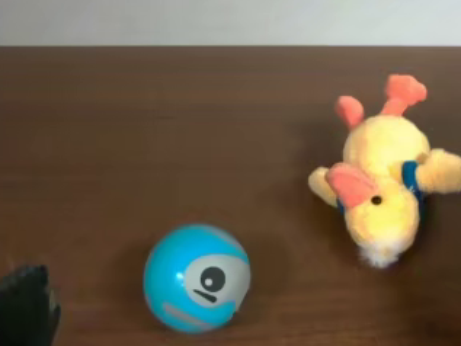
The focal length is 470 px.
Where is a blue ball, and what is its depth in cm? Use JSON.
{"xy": [197, 274], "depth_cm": 24.0}
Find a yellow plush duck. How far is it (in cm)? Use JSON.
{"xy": [393, 170], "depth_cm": 32.7}
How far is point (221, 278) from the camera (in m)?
0.243
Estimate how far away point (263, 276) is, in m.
0.305
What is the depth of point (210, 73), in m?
0.548
